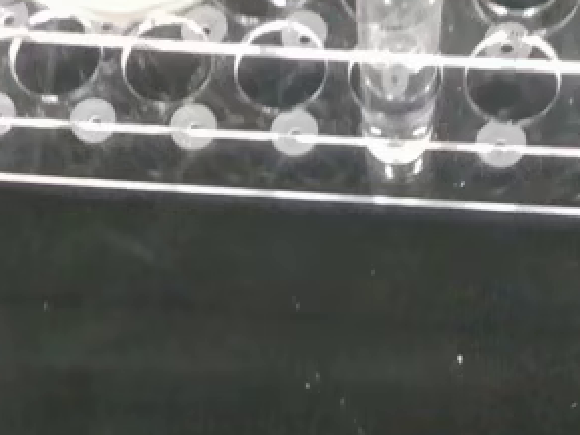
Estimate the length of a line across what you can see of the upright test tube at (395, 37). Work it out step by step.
Physical size ~ 1.5 cm
Edges: (359, 37), (440, 37)
Size in pixels = 440 - 359 = 81 px
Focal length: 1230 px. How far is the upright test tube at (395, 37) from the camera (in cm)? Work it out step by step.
Distance from the camera = focal length * physical size / size in pixels = 1230 * 1.5 / 81 = 22.8 cm
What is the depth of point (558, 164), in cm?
28.5
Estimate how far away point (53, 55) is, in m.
0.29
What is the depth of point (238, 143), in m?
0.29
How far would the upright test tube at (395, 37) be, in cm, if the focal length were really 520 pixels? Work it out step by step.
Distance from the camera = focal length * physical size / size in pixels = 520 * 1.5 / 81 = 9.6 cm
